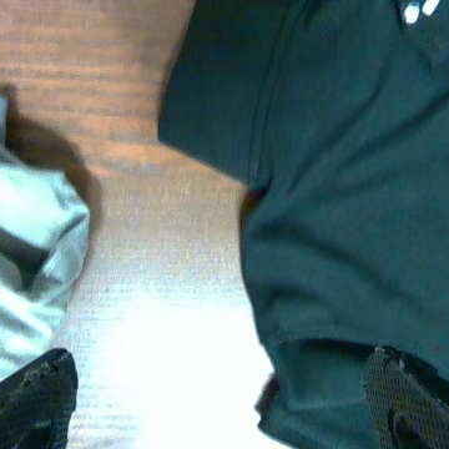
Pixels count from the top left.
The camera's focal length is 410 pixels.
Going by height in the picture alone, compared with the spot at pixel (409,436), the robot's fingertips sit higher.
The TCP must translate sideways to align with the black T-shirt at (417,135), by 13 centimetres to the right.
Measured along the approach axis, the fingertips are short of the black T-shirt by 20 centimetres.
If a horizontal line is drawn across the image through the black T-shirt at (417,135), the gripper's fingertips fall below it.
